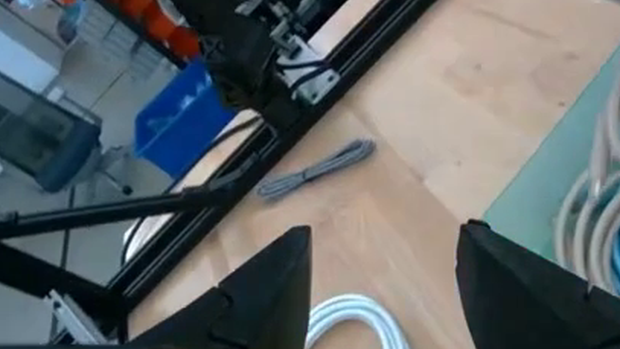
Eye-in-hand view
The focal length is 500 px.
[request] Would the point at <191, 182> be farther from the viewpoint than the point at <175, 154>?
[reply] no
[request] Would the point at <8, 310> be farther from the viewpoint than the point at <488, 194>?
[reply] yes
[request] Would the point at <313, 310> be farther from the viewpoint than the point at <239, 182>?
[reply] no
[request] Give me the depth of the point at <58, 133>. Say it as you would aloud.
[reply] three thousand two hundred fifty-four millimetres
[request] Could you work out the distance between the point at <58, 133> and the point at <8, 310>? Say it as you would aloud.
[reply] one thousand one hundred seventy-eight millimetres
